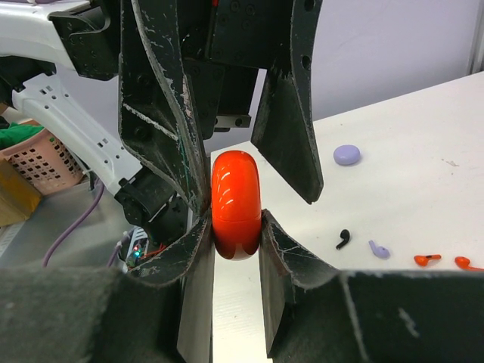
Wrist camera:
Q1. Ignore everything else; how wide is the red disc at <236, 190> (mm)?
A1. Maybe 19 mm.

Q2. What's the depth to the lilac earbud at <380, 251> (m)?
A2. Looks like 0.403 m.

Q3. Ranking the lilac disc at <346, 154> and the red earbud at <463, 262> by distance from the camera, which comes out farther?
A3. The lilac disc is the more distant one.

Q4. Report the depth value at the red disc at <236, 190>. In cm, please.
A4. It's about 11.2 cm away.

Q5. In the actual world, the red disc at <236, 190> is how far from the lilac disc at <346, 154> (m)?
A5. roughly 0.494 m

